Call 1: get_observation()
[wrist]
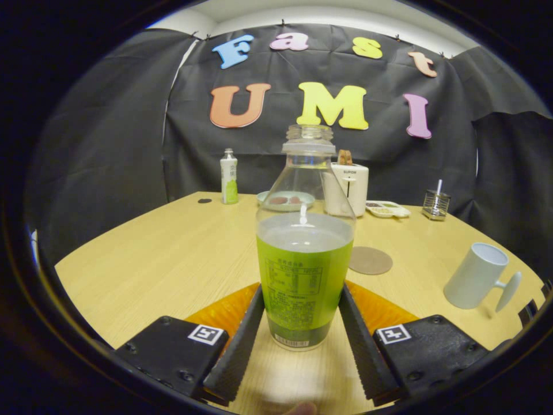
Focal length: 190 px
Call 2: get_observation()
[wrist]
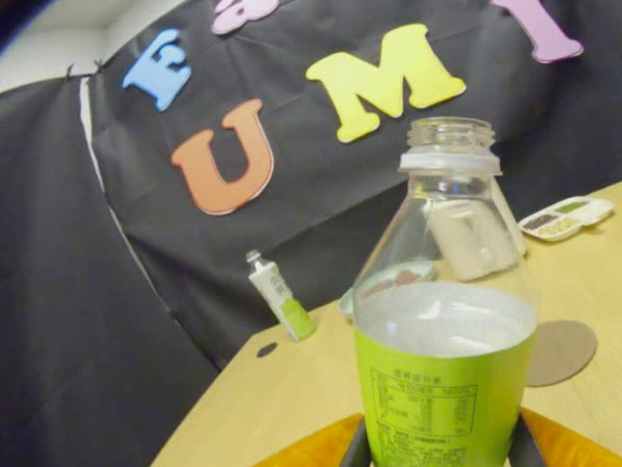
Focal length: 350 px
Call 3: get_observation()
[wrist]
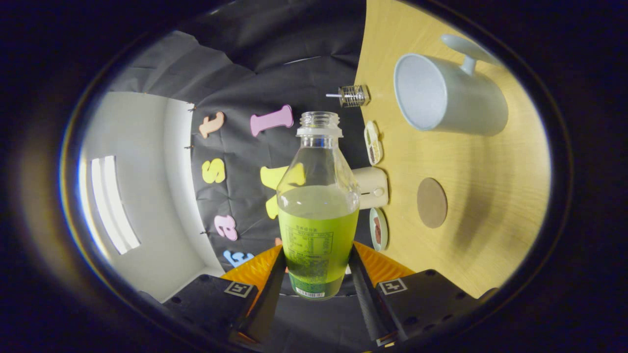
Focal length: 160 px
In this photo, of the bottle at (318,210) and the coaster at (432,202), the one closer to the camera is the bottle.
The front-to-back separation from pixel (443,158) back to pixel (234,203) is 746mm.
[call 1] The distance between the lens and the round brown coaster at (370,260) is 265mm.
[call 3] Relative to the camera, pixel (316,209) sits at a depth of 80mm.
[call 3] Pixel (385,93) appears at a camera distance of 373mm.
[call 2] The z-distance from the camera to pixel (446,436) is 72mm.
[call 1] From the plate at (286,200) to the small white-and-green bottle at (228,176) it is 538mm.
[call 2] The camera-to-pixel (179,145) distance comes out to 948mm.
